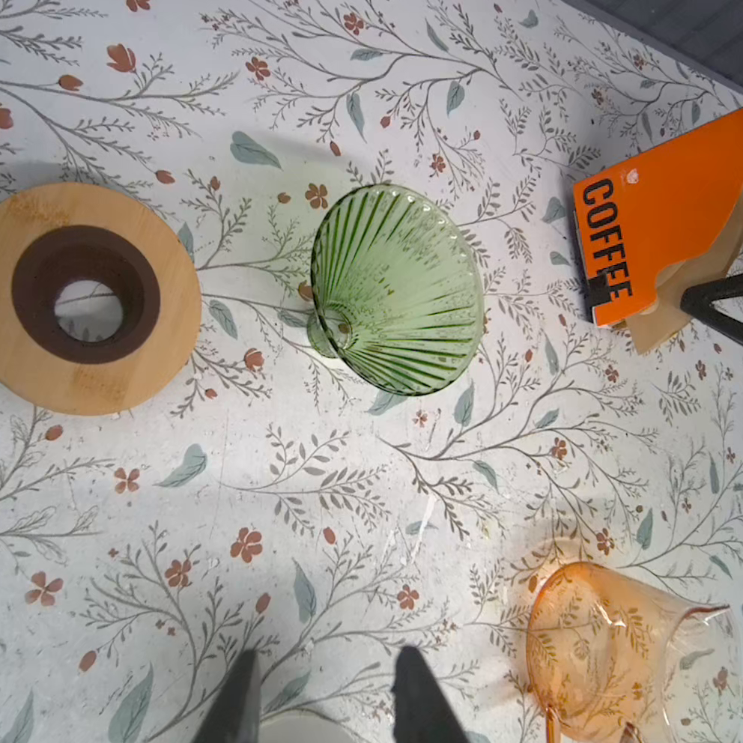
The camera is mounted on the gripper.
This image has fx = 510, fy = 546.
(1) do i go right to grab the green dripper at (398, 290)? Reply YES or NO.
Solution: YES
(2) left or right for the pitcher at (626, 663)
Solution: My answer: right.
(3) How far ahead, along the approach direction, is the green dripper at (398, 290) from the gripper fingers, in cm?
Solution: Approx. 21.2 cm.
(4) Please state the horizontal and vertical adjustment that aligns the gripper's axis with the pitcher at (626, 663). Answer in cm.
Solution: You'd move 18.2 cm right and 18.5 cm down.
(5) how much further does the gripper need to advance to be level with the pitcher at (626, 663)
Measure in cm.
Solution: Approximately 13.8 cm.
